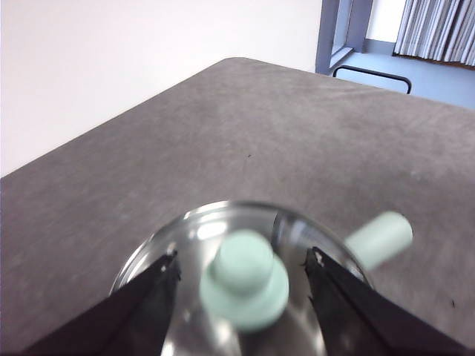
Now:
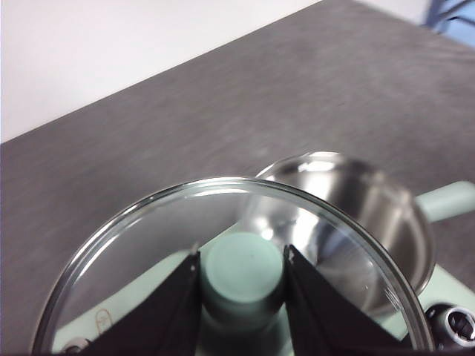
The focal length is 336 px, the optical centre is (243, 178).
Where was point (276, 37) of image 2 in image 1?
[173, 101]
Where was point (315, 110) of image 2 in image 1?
[222, 167]
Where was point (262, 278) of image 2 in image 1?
moved
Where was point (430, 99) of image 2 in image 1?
[334, 136]
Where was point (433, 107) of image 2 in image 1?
[339, 143]
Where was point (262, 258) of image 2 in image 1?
moved
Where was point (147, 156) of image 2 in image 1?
[19, 261]
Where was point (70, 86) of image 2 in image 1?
out of view
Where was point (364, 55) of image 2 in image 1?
[264, 105]
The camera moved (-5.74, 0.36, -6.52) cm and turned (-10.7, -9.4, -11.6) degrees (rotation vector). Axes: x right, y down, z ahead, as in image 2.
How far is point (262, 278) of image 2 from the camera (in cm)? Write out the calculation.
Match in image 1: it moved, so can't triangulate
Depth by eye ≈ 10.8 cm
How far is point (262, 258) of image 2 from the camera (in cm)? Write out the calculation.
Match in image 1: it moved, so can't triangulate
Depth by eye ≈ 11.3 cm
